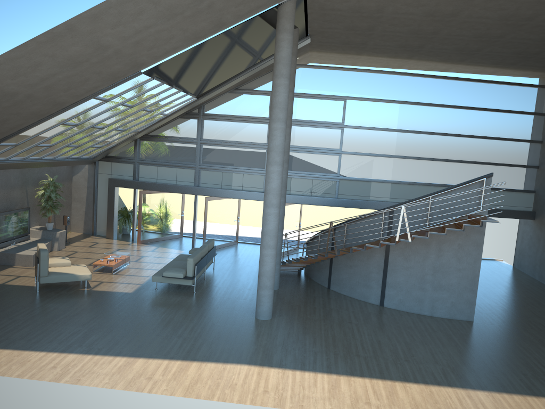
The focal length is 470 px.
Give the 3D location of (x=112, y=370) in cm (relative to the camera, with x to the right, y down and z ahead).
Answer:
(-264, 274, 777)

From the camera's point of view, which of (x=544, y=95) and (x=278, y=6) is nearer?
(x=278, y=6)

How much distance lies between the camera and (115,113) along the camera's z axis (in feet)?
41.1

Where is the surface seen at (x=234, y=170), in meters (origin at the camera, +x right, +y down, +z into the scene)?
(-1.32, -1.21, 16.62)

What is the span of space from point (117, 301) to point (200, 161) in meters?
7.01

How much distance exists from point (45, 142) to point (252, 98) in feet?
22.6

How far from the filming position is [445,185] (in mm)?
16695

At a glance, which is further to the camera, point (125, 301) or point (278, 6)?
point (125, 301)

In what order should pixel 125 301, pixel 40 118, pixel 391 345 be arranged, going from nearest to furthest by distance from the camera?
pixel 391 345, pixel 40 118, pixel 125 301

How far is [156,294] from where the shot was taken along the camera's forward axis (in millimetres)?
11794

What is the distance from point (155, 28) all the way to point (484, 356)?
890cm

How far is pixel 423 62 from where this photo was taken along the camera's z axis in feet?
52.8

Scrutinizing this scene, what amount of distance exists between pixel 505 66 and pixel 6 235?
16660 millimetres

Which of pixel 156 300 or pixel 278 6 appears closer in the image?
pixel 278 6

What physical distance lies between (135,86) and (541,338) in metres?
10.9

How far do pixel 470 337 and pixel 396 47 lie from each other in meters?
8.62

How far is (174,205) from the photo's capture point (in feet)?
60.5

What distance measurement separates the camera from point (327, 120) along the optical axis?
53.3ft

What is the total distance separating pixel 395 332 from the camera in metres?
10.4

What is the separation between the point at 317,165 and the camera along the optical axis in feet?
53.9

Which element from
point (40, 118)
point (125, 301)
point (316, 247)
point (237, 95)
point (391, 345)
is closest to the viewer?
point (391, 345)

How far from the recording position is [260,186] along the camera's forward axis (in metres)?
16.6

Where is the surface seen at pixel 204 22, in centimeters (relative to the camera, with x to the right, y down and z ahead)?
(-129, -348, 900)
